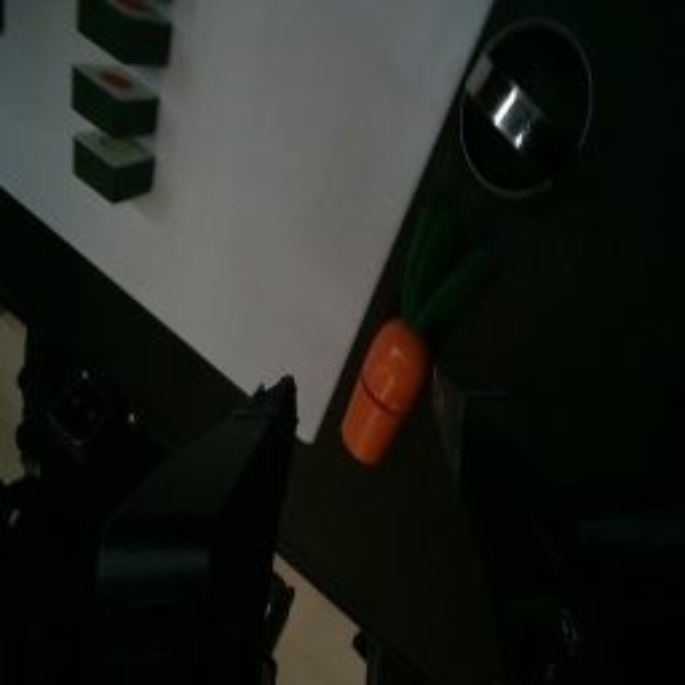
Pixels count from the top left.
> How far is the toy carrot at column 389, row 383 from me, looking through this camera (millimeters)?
268 mm
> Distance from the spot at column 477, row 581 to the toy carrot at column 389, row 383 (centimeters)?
15 cm
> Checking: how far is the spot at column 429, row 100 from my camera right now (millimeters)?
233 mm
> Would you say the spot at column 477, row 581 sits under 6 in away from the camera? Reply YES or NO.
NO
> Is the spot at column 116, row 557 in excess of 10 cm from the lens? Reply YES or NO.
NO
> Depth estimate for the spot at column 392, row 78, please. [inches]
9 in
